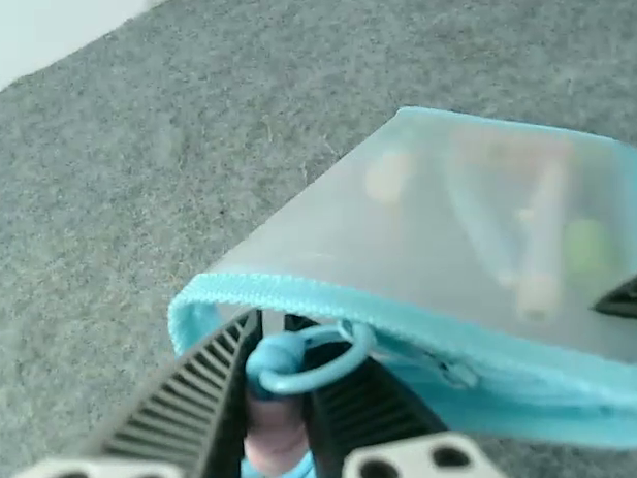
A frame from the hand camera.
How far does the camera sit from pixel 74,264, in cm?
approx. 29.6 cm
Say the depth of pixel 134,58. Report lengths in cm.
approx. 35.8 cm
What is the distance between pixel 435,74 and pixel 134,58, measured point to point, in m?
approx. 0.228 m
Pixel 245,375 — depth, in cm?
approx. 10.5 cm
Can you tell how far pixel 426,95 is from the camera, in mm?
approx. 275 mm
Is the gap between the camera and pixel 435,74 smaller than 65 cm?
yes
